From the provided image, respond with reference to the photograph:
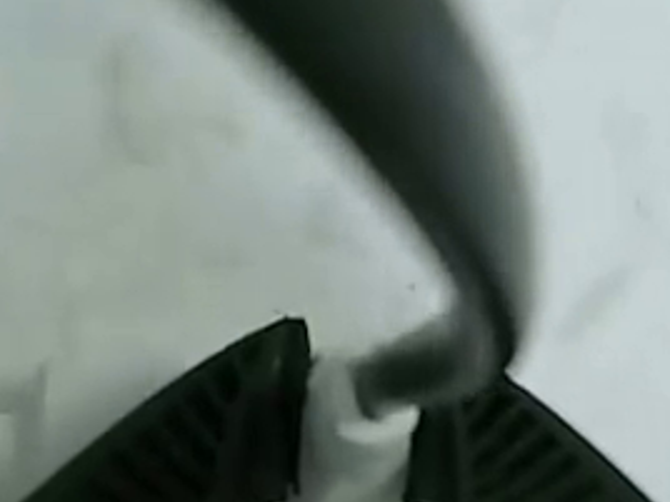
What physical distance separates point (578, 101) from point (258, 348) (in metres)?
0.064

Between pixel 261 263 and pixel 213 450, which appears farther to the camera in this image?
pixel 261 263

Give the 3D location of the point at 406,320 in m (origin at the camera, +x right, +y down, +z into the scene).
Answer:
(0.010, 0.010, 0.156)

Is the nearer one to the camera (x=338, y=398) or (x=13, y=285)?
(x=338, y=398)

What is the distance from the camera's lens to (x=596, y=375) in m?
0.153

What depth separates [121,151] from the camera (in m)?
0.164

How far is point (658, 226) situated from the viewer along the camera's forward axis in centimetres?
15.7

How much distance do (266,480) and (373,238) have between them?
0.046 m

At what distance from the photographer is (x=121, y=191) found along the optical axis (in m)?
0.162

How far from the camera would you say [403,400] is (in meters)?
0.123

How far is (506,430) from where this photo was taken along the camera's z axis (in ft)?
0.380

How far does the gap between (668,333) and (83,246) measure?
8.2 cm

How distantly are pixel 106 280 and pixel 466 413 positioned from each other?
6.2 cm

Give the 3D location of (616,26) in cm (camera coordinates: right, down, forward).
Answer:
(4.2, -3.4, 16.5)

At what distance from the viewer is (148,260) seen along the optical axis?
15.9 cm

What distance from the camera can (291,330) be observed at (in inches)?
5.33

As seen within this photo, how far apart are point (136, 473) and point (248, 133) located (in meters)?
0.066

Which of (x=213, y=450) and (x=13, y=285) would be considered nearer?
(x=213, y=450)

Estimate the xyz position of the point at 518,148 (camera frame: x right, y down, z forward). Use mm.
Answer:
(27, -15, 161)

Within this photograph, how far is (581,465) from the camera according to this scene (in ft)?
0.358
